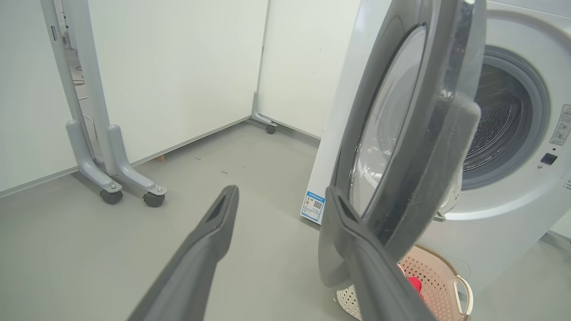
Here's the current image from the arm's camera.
Does the spot at pixel <161, 102> or the spot at pixel <524, 150> sit farther from the camera? Format: JSON
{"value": "spot at pixel <161, 102>"}
Which is closer to the camera if you compare the spot at pixel <422, 224> and the spot at pixel <104, 148>? Format: JSON
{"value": "spot at pixel <422, 224>"}
The spot at pixel <514, 166> or the spot at pixel <221, 152>, farther from camera? Format: JSON
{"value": "spot at pixel <221, 152>"}
How far is the spot at pixel <93, 222> from me, looking through this camera? (Unit: millimeters) Format: JSON
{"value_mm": 558}
Say how far the spot at pixel <422, 224> is from the spot at pixel <524, 150>. (Unit: millimeters) Format: JSON
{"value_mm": 541}
